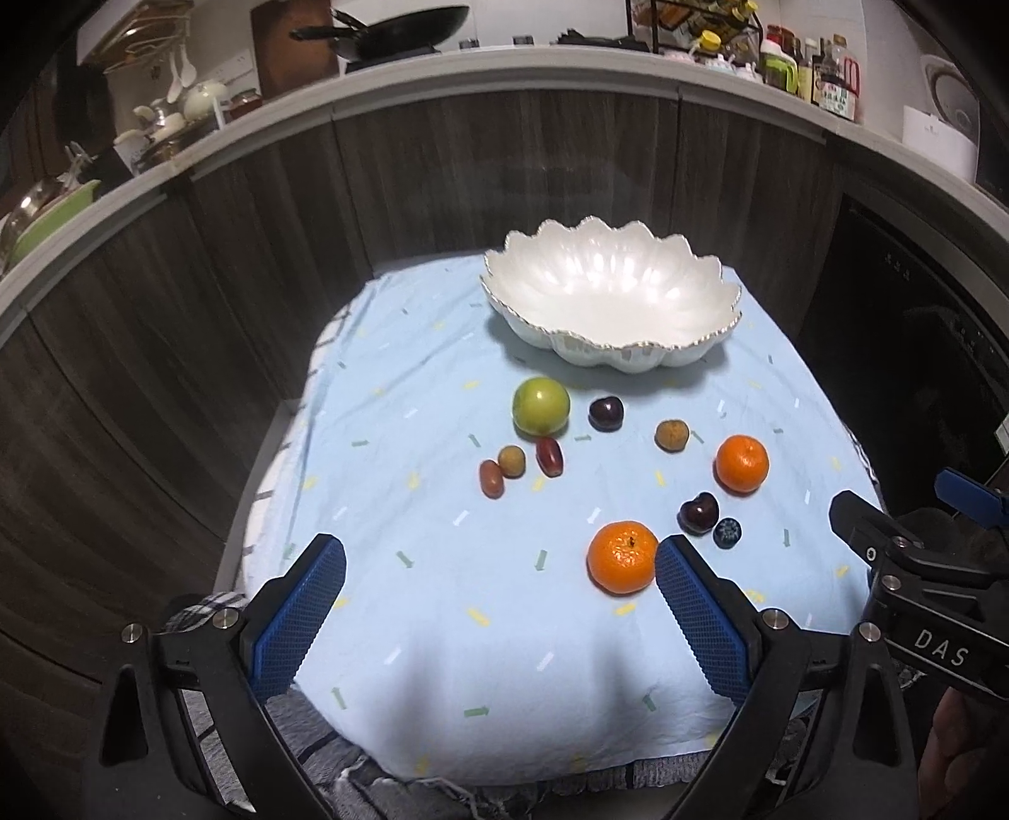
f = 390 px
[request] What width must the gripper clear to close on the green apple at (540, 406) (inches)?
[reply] I'd say 2 in.
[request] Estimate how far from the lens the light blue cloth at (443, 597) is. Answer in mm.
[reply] Approximately 239 mm.
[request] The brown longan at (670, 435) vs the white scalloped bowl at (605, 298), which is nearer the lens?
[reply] The brown longan is closer to the camera.
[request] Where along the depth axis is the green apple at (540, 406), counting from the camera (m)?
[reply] It's 0.30 m away.
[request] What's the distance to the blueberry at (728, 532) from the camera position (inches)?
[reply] The depth is 9 in.
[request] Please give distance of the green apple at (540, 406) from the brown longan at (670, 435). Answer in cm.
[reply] Approximately 11 cm.
